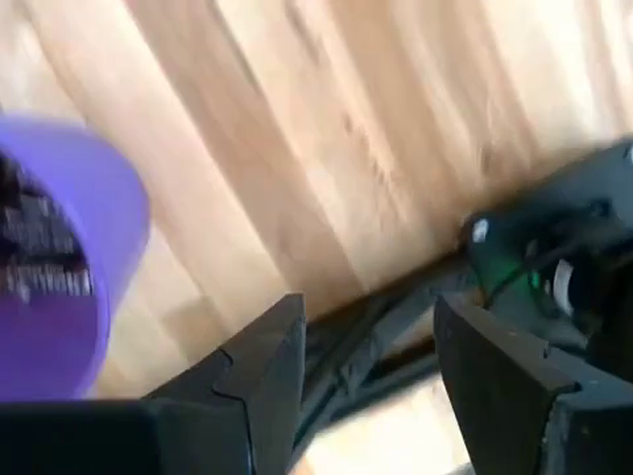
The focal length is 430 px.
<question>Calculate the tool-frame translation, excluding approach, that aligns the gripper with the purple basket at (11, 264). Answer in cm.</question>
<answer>You'd move 18.9 centimetres to the left and 4.0 centimetres down.</answer>
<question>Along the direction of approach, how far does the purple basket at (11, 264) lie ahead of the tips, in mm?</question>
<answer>117 millimetres forward.</answer>
